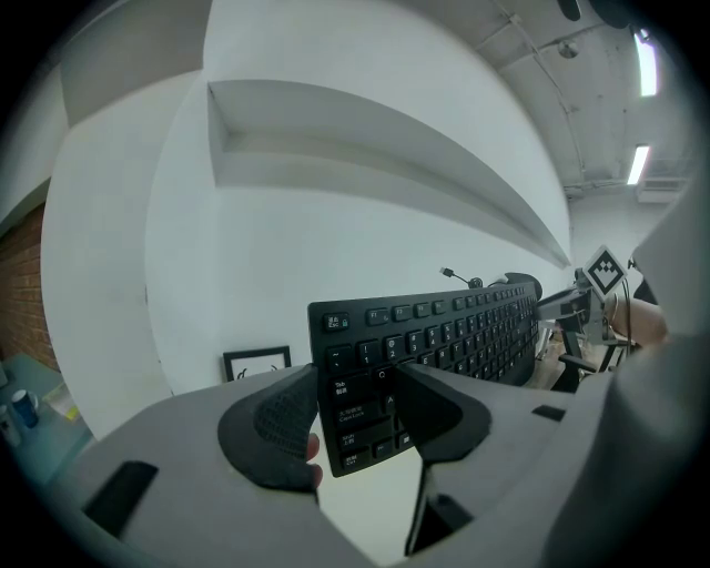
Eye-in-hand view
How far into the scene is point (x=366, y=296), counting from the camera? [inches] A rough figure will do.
17 in

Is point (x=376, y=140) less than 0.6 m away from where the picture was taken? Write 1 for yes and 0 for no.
1

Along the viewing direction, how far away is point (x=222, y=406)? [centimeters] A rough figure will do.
4 cm

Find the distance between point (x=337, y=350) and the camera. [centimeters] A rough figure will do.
9 cm

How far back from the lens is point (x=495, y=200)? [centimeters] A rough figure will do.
59 cm

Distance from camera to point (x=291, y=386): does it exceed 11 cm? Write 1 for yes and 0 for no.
0

